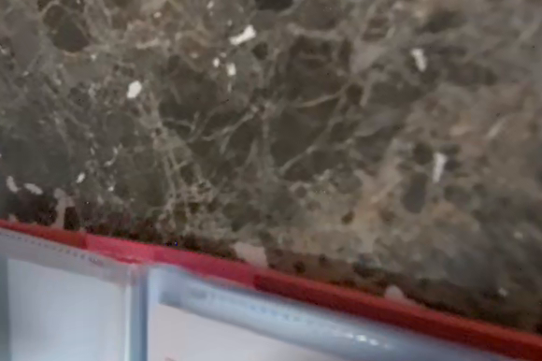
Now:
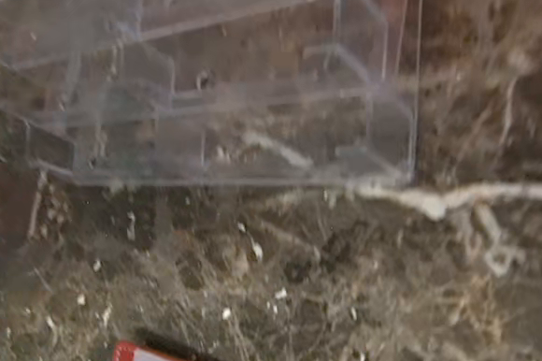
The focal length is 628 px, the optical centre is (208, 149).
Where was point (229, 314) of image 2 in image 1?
[139, 91]
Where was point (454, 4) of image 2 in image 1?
out of view
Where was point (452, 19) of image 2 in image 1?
out of view
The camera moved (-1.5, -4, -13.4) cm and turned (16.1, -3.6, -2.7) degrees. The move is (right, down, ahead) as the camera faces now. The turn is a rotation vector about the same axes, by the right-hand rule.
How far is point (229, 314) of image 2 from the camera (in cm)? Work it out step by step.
Same point in image 1: (139, 91)
Lens distortion: small, but non-square pixels can throw off triangulation
Depth ~ 26.1 cm
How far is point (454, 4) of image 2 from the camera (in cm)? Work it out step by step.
Same point in image 1: out of view, so can't triangulate
Depth ~ 21.6 cm
